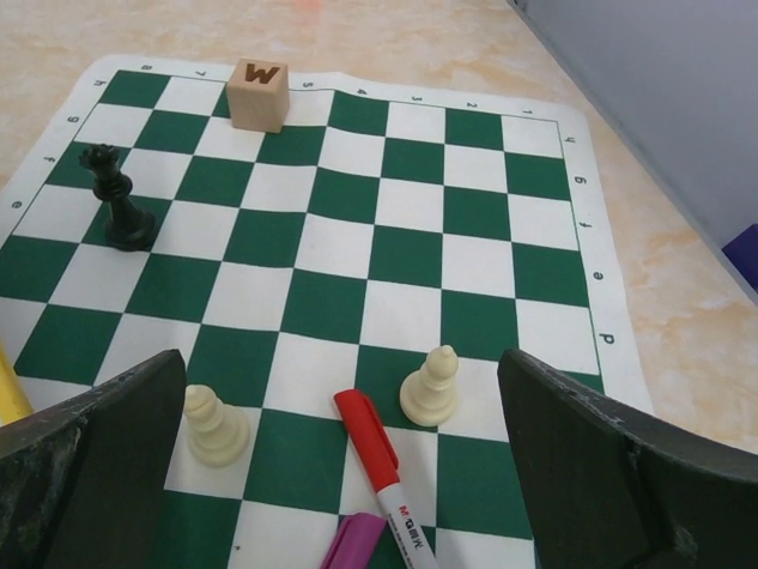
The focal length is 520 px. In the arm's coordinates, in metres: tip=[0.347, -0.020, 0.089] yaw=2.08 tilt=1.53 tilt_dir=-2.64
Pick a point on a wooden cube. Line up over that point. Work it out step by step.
Wooden cube: at (258, 84)
Going straight down, the gripper lands at: (340, 456)
Offset right in the picture ≈ -0.052 m
Offset up in the picture ≈ 0.204 m
Picture right, in the arm's axes = (cos(yaw), sin(yaw)) = (cos(2.08), sin(2.08)) = (-0.487, 0.873)
Picture up, in the arm's axes = (-sin(yaw), cos(yaw)) = (-0.873, -0.487)
Move = offset right × picture right + offset up × picture up = -0.052 × (-0.487, 0.873) + 0.204 × (-0.873, -0.487) = (-0.153, -0.145) m
New position = tip + move = (0.347, -0.020) + (-0.153, -0.145) = (0.194, -0.165) m
Distance to move = √((-0.153)² + (-0.145)²) = 0.211 m
Lined up before the move (within 0.02 m)? 0.211 ≥ 0.02, so no
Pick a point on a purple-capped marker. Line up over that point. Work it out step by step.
Purple-capped marker: at (352, 545)
Going straight down, the gripper lands at: (340, 456)
Offset right in the picture ≈ 0.005 m
Offset up in the picture ≈ -0.035 m
Picture right, in the arm's axes = (cos(yaw), sin(yaw)) = (cos(2.08), sin(2.08)) = (-0.487, 0.873)
Picture up, in the arm's axes = (-sin(yaw), cos(yaw)) = (-0.873, -0.487)
Move = offset right × picture right + offset up × picture up = 0.005 × (-0.487, 0.873) + (-0.035) × (-0.873, -0.487) = (0.028, 0.021) m
New position = tip + move = (0.347, -0.020) + (0.028, 0.021) = (0.375, 0.001) m
Distance to move = √(0.028² + 0.021²) = 0.035 m
Lined up before the move (within 0.02 m)? 0.035 ≥ 0.02, so no
